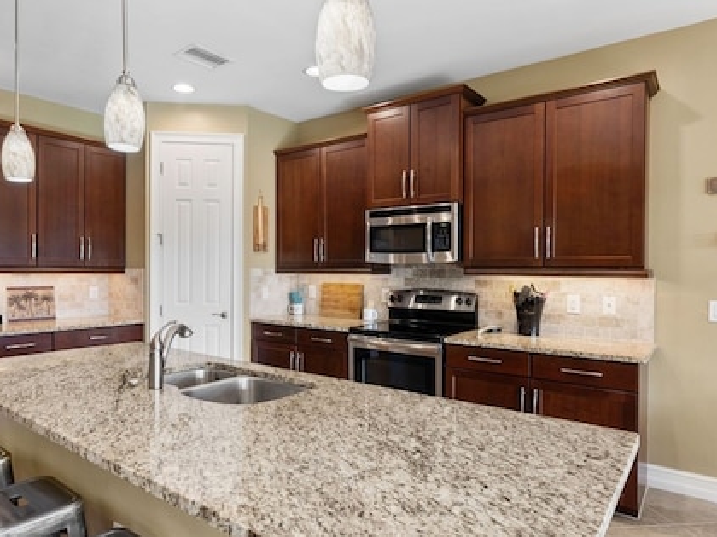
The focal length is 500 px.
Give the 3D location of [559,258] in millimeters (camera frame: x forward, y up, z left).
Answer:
(3164, 59, -1202)

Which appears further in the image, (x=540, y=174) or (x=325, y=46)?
(x=540, y=174)

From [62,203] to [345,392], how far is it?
10.7ft

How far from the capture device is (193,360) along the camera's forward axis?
2.26 metres

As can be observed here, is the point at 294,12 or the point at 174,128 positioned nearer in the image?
the point at 294,12

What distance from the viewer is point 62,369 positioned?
2.01m

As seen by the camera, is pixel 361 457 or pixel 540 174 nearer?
pixel 361 457

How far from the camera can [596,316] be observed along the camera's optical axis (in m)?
3.33

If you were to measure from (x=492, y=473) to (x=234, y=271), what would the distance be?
337 centimetres

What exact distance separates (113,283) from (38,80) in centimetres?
176

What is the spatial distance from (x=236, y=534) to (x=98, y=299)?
408cm

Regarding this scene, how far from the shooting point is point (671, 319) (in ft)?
10.3

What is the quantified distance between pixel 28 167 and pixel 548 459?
2.29m

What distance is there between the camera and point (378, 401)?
1648mm

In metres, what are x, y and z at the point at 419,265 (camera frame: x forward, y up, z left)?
(3.77, 0.02, -0.43)

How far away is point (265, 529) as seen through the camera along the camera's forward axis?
2.67ft

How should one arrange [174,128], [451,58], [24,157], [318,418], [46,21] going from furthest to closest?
[174,128]
[451,58]
[46,21]
[24,157]
[318,418]

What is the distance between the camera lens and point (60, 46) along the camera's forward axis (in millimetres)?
3010

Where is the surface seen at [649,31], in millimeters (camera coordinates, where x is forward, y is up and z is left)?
(3172, 1409, -1710)

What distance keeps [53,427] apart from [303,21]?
8.08ft

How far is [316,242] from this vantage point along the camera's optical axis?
4.27 m

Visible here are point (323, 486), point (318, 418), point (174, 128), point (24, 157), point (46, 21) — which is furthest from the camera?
point (174, 128)

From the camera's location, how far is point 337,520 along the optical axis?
2.79ft
